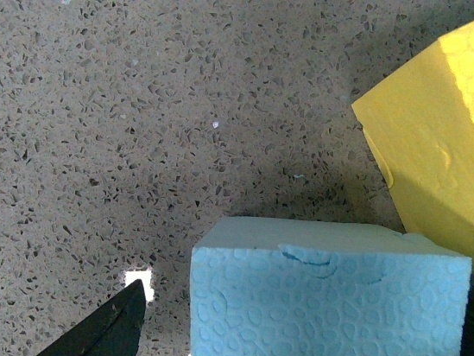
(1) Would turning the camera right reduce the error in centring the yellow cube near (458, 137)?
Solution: Yes
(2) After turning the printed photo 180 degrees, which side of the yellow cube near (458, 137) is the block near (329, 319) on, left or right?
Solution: Right
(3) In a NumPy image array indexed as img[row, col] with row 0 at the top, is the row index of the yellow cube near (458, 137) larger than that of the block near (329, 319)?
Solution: No
